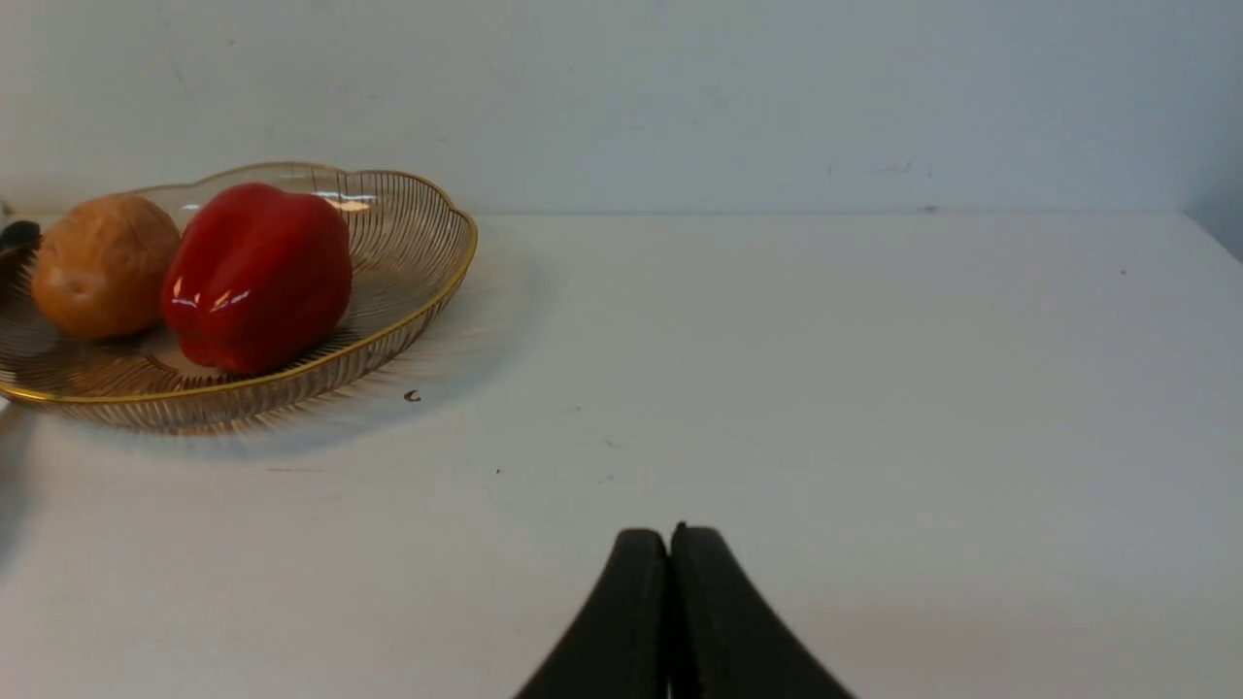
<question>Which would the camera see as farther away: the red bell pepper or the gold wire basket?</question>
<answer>The gold wire basket.</answer>
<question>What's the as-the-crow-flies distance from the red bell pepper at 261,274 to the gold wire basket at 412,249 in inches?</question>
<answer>~4.9 inches.</answer>
